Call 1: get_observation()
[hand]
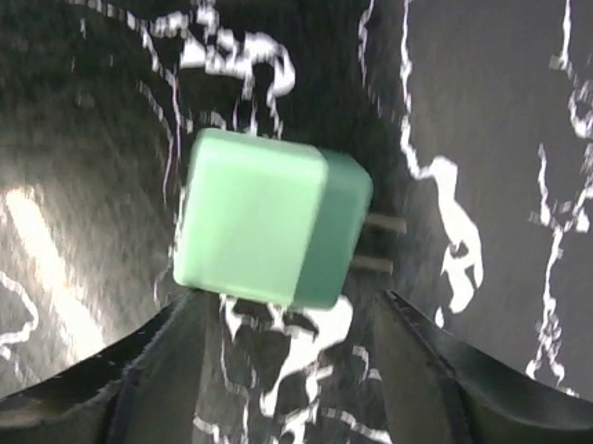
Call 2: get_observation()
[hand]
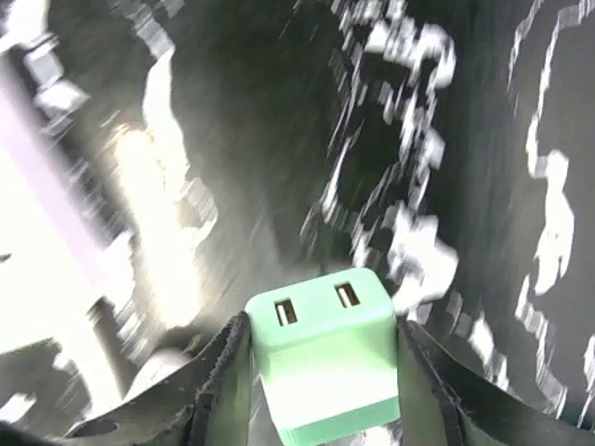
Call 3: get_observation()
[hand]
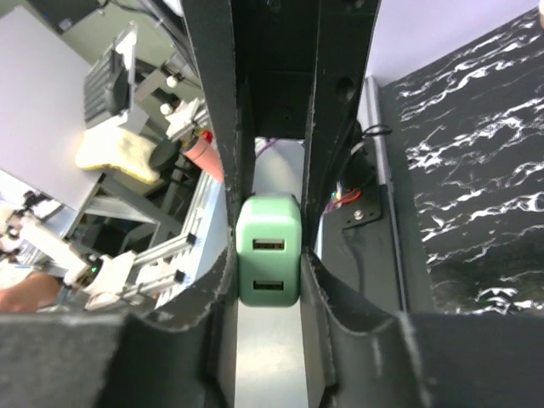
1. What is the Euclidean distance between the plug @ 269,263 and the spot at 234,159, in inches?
It comes to 1.9 inches.
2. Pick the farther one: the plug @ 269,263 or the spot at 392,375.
Probably the plug @ 269,263.
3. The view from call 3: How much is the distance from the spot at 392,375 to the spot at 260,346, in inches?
roughly 21.0 inches
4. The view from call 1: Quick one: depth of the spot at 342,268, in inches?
Estimated at 5.5 inches.
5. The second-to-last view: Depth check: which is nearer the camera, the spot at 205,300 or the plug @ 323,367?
Going with the plug @ 323,367.
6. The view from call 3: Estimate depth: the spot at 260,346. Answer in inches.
Roughly 20.9 inches.
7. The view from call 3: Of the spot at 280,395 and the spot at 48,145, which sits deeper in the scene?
The spot at 48,145, it's more distant.
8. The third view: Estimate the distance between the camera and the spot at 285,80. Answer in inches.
Roughly 6.2 inches from the viewpoint.
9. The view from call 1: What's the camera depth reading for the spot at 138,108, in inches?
Looks like 5.9 inches.
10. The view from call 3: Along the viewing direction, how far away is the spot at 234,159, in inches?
The camera is 5.7 inches from the spot at 234,159.
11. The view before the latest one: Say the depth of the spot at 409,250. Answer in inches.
I'd say 8.1 inches.
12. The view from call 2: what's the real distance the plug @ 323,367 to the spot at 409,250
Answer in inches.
My estimate is 3.3 inches.
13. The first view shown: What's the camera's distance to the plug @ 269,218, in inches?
It's 5.2 inches away.
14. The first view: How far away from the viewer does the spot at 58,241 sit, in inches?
That's 6.2 inches.
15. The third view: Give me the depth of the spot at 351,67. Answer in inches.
Looks like 5.1 inches.
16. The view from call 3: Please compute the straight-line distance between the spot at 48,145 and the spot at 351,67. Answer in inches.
Close to 91.3 inches.
